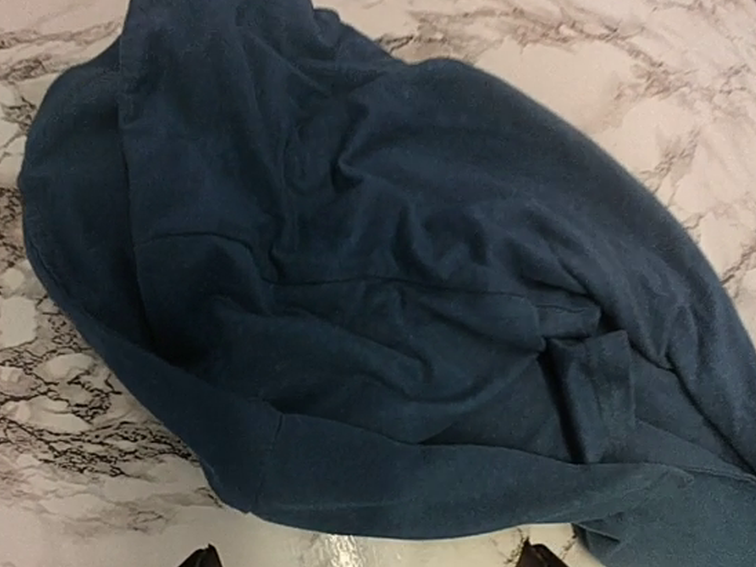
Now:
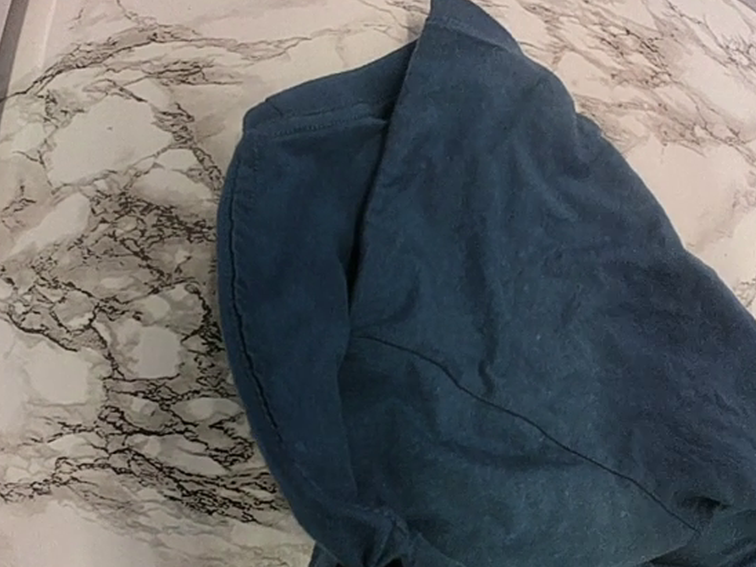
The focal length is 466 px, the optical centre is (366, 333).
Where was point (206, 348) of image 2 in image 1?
[57, 308]
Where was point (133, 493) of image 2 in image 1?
[12, 461]
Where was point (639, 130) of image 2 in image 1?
[491, 35]
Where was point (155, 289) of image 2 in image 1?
[10, 262]
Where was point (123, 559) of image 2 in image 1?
[15, 532]
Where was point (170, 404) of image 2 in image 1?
[32, 368]
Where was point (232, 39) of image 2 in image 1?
[67, 31]
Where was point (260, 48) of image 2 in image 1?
[91, 33]
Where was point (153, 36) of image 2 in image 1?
[1, 44]
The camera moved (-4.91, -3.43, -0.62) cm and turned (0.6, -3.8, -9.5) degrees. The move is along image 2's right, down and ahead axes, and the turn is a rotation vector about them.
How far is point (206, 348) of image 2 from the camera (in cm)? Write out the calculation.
Match in image 1: (57, 308)
Lens distortion: too large to triangulate
Estimated depth ≈ 17.6 cm
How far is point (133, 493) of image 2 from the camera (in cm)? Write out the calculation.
Match in image 1: (12, 461)
Lens distortion: too large to triangulate
Estimated depth ≈ 16.6 cm
